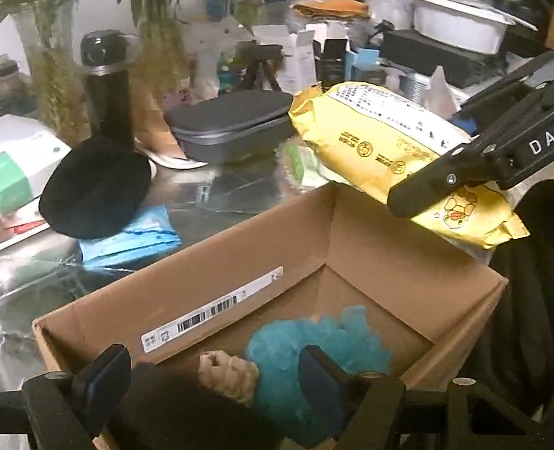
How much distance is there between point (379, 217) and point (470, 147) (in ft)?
0.500

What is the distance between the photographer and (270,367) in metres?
0.285

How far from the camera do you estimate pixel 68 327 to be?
0.742 ft

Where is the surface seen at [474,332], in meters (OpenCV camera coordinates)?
(0.134, 0.069, 0.257)

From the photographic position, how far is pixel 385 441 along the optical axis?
7.0 cm

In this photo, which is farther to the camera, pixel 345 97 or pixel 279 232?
pixel 279 232

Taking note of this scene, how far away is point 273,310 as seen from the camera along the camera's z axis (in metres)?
0.364

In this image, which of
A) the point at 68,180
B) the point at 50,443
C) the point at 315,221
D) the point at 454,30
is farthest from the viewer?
the point at 454,30

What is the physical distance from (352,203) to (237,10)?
0.696 meters

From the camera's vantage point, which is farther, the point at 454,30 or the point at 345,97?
the point at 454,30

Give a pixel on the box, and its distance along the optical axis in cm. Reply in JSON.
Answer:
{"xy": [334, 241], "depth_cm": 37.7}

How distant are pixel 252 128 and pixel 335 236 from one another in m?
0.333

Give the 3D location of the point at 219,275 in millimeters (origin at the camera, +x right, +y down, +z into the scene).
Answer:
(-41, 36, 299)

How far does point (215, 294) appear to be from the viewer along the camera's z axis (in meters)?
0.303

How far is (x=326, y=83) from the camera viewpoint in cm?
84.0

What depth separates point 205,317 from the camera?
304 millimetres

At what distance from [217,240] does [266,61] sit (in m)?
0.628

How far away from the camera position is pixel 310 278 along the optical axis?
389 mm

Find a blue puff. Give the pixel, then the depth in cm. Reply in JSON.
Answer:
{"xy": [279, 362], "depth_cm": 28.6}
